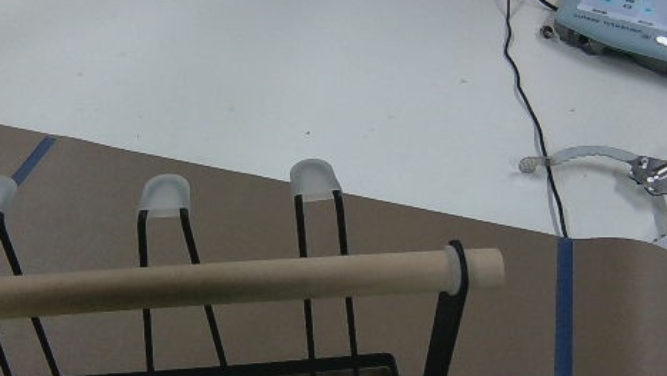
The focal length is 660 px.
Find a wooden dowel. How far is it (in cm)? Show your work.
Pixel: (172, 282)
Opposite edges: (156, 268), (158, 306)
Size in pixels = √((158 - 156)² + (306 - 268)²) = 38 px
Physical size ≈ 1.3 cm
Depth = focal length × physical size / size in pixels = 660 × 1.3 / 38 = 22.6 cm
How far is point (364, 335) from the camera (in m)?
0.410
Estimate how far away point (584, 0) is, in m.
0.832
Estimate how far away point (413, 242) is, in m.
0.462
